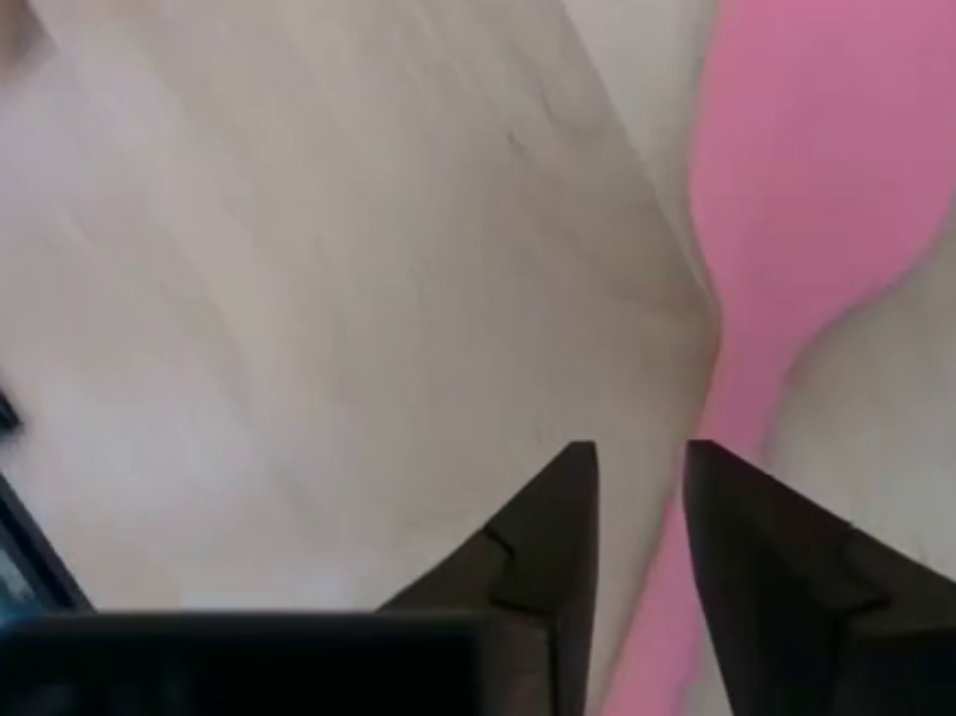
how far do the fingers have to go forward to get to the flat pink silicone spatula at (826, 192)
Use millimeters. ~13 millimeters
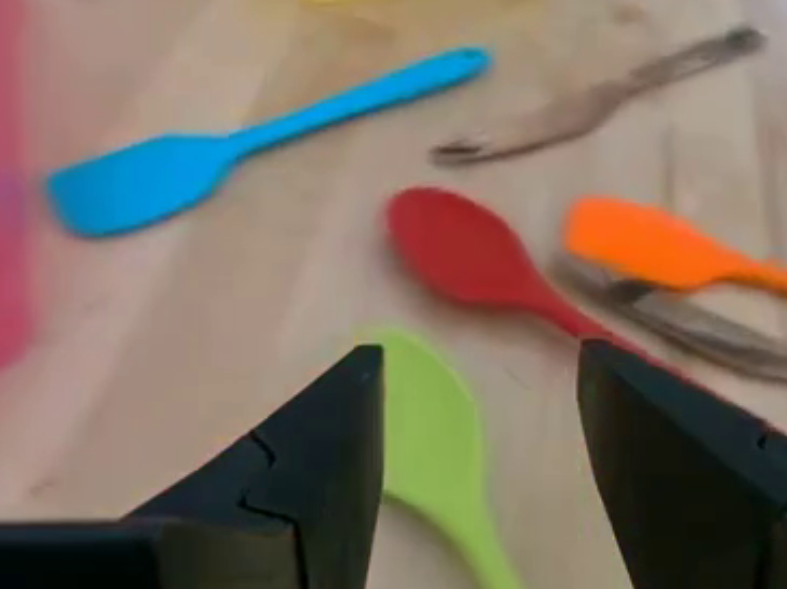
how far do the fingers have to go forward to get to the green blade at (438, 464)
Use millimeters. ~84 millimeters
